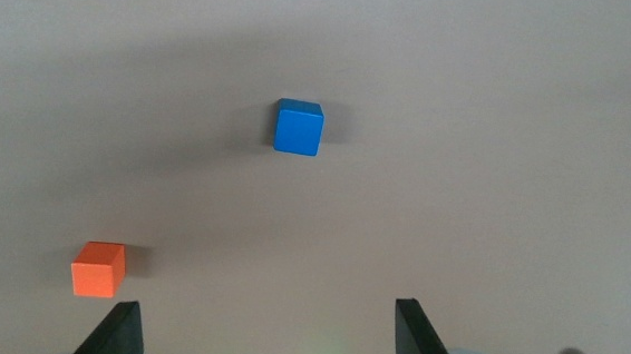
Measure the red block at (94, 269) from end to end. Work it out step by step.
True size ~ 6.5 cm
Edges: (71, 269), (125, 269)
Apparent size = 125 - 71 = 54 px
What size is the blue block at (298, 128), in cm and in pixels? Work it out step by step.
True size ~ 6.1 cm
Edges: (295, 153), (303, 101)
Apparent size = sqrt((303 - 295)**2 + (153 - 101)**2) = 53 px
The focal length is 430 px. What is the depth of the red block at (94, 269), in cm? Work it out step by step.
Distance from the camera = focal length * true size / apparent size = 430 * 6.5 / 54 = 51.8 cm
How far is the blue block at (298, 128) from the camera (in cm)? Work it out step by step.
Distance from the camera = focal length * true size / apparent size = 430 * 6.1 / 53 = 49.5 cm
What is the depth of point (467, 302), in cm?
63.2
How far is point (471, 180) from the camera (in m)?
0.562
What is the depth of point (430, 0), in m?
0.480
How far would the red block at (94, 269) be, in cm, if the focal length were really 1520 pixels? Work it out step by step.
Distance from the camera = focal length * true size / apparent size = 1520 * 6.5 / 54 = 183.0 cm
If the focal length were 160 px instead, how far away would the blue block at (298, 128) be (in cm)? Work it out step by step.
Distance from the camera = focal length * true size / apparent size = 160 * 6.1 / 53 = 18.4 cm
